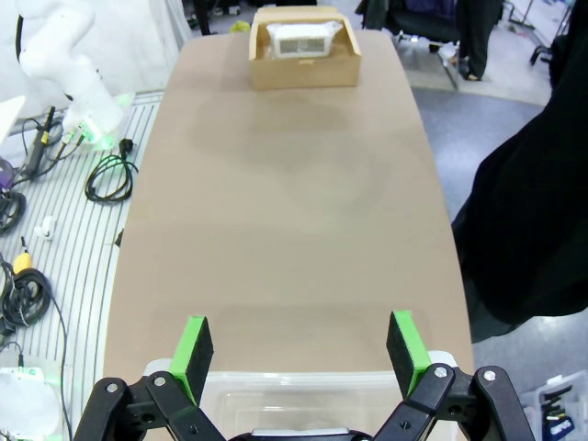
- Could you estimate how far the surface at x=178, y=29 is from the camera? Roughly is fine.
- 184 centimetres
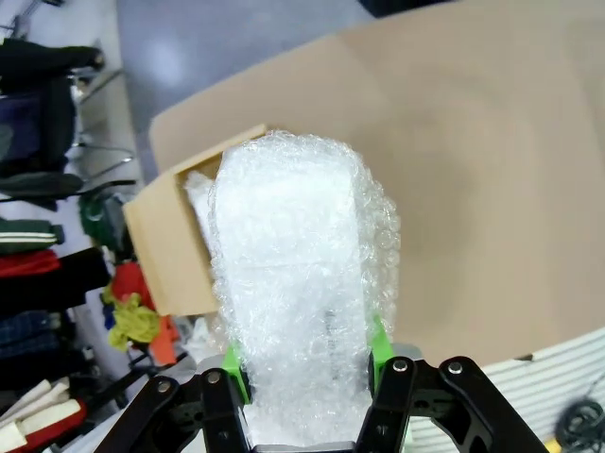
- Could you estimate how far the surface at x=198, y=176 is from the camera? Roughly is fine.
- 50 centimetres
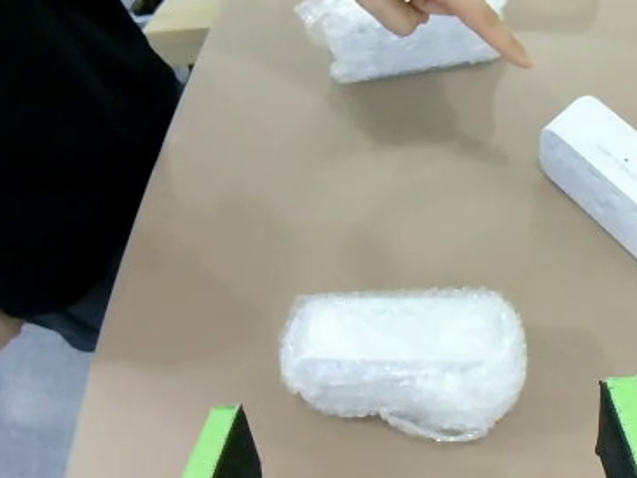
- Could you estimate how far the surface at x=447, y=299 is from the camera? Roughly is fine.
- 40 centimetres
